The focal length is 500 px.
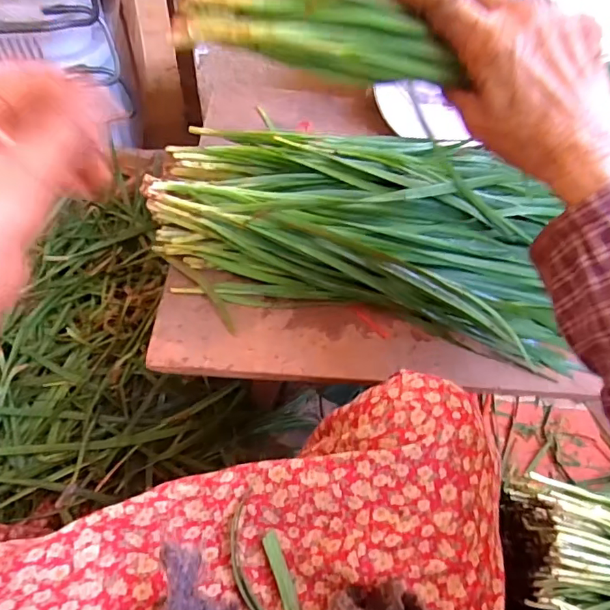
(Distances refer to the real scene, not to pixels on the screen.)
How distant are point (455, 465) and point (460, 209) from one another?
260mm

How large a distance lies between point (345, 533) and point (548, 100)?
0.934 ft

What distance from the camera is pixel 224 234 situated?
45.7 centimetres

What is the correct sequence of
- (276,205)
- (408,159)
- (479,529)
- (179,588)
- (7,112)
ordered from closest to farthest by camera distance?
(7,112) < (179,588) < (479,529) < (276,205) < (408,159)

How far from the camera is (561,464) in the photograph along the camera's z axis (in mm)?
811

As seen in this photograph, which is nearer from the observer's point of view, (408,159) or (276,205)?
(276,205)

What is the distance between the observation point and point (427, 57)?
0.299m

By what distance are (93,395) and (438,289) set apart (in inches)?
19.40

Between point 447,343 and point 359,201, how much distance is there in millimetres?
158

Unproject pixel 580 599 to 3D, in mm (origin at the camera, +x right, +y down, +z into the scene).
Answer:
(324, 346, 571)

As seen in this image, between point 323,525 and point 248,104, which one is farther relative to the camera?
point 248,104

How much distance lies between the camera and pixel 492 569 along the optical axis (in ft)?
1.093

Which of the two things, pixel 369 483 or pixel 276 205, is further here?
pixel 276 205

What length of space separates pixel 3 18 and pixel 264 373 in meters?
0.621

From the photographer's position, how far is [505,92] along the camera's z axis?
269 mm

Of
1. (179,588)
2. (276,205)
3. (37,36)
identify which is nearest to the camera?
(179,588)

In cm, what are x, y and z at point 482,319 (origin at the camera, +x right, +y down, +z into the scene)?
(15.8, 1.3, 44.5)

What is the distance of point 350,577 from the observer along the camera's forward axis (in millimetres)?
315

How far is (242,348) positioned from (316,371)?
71mm

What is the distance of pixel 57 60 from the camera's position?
30.14 inches

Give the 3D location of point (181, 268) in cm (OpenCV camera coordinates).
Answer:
(-12.0, -3.6, 49.6)

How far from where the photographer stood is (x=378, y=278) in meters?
0.461

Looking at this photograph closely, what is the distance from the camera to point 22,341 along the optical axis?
0.716 metres
